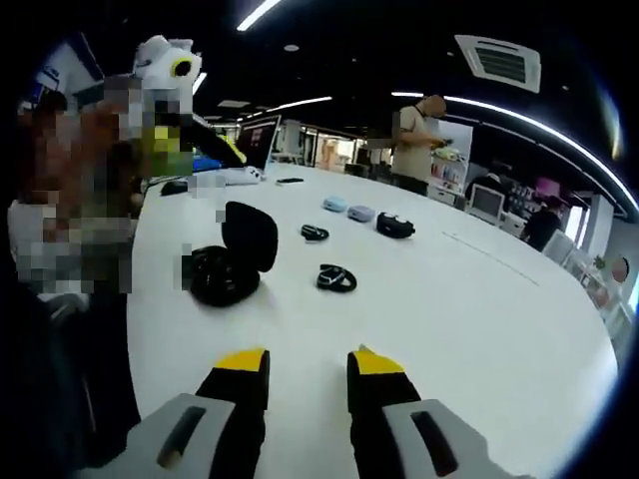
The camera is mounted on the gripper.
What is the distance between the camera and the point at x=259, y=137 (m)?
0.75 meters
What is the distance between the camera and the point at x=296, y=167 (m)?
1.34 meters
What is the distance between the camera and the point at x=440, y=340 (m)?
0.15 meters
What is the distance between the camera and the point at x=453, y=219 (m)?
0.60 meters
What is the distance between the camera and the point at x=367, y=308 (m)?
0.18 meters
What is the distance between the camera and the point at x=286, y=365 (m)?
0.12 meters
